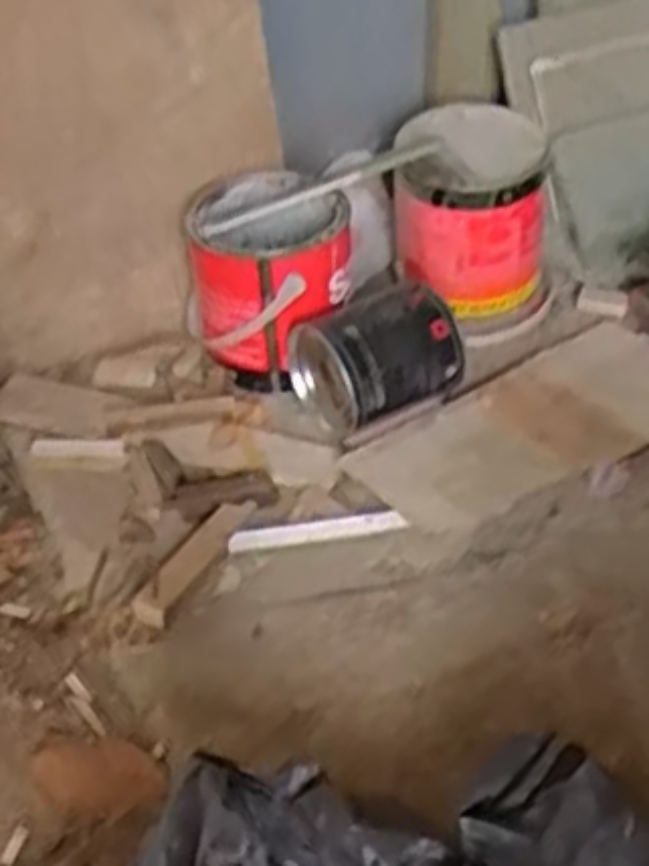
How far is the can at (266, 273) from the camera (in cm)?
118.3
